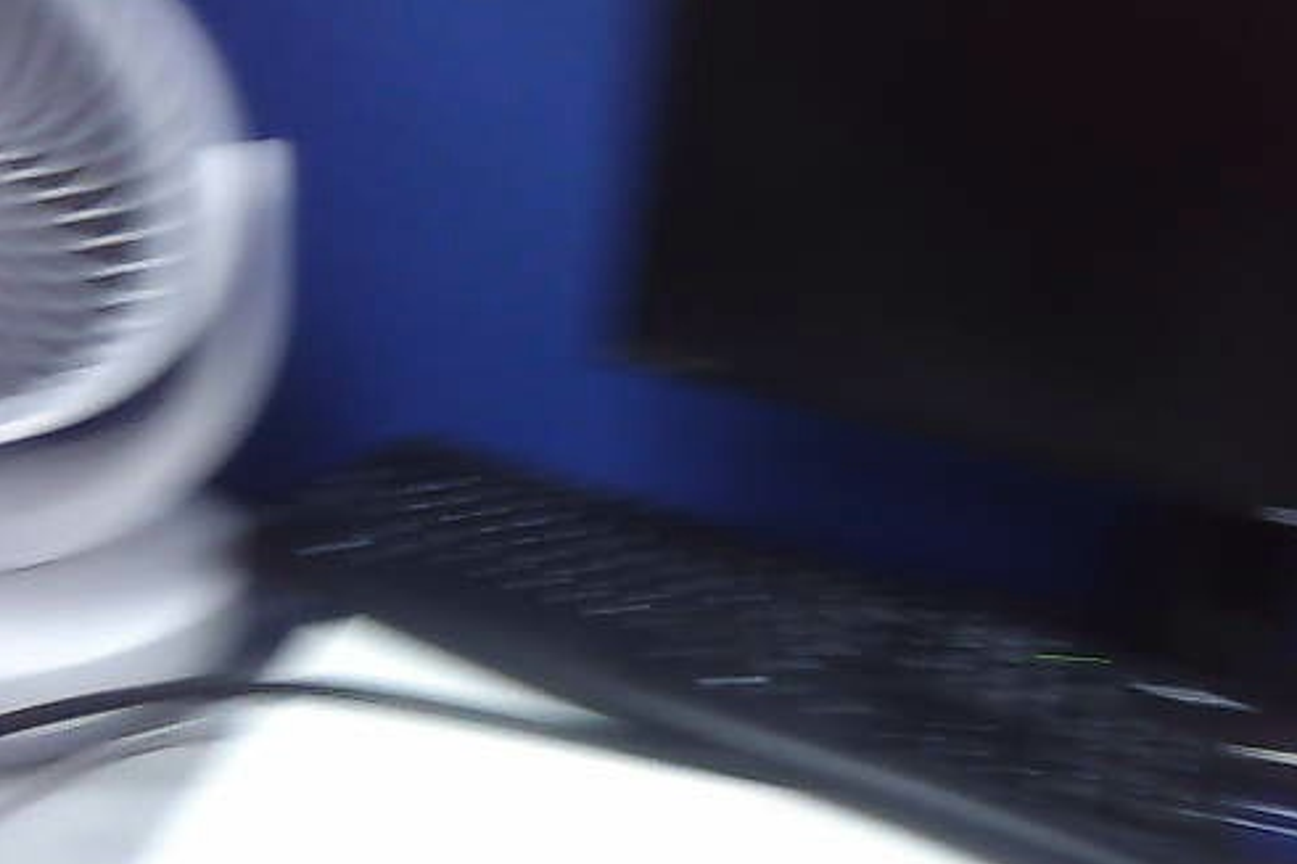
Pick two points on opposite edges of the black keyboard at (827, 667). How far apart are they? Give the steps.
Real size ~ 41.2 cm
Edge pixels: (330, 477), (1208, 814)
Apparent size = sqrt((1208 - 330)**2 + (814 - 477)**2) = 940 px
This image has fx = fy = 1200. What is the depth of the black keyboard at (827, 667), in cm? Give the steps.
Distance from the camera = focal length * real size / apparent size = 1200 * 41.2 / 940 = 52.6 cm
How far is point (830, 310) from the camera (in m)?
0.471
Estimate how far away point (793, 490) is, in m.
0.653
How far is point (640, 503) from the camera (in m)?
0.593
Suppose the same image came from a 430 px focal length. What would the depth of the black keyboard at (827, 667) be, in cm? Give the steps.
Distance from the camera = focal length * real size / apparent size = 430 * 41.2 / 940 = 18.8 cm
